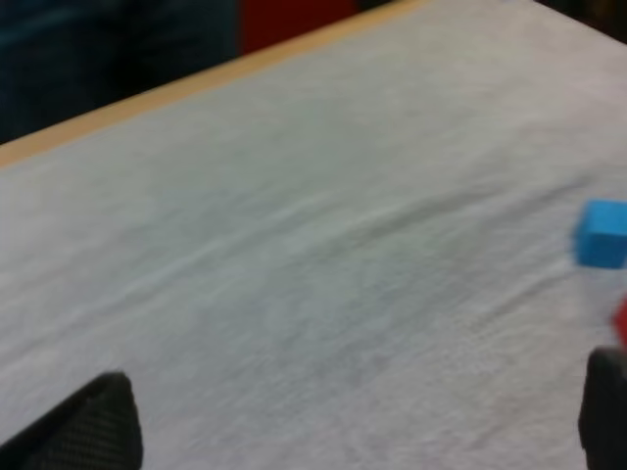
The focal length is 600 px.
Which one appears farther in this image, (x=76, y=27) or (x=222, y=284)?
(x=76, y=27)

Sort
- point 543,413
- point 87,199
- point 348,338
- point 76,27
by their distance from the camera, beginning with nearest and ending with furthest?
point 543,413
point 348,338
point 87,199
point 76,27

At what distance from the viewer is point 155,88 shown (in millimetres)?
768

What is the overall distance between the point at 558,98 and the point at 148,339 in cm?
47.9

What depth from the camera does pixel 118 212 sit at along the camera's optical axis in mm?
575

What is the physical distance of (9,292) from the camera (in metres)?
0.513

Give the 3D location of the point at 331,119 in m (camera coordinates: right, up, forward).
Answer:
(0.006, 0.137, 0.649)

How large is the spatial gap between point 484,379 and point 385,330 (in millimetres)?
80

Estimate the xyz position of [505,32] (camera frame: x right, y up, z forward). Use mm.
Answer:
(220, 262, 739)

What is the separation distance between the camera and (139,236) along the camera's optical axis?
0.549 meters

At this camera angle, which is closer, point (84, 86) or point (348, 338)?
point (348, 338)

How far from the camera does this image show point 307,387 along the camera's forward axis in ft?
1.401

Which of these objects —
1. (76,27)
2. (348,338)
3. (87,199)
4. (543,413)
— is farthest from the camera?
(76,27)

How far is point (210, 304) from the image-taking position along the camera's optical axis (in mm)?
488

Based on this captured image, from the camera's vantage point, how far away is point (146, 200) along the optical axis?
585mm

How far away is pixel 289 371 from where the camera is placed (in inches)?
17.19

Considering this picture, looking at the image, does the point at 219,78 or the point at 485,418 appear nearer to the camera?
the point at 485,418

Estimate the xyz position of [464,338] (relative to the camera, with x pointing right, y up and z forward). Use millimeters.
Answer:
(103, -69, 444)

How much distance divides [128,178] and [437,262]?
1.065 feet

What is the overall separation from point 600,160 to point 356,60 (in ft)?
1.022

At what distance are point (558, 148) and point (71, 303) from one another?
18.39 inches

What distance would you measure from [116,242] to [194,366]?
0.542 ft

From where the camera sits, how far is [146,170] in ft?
2.022
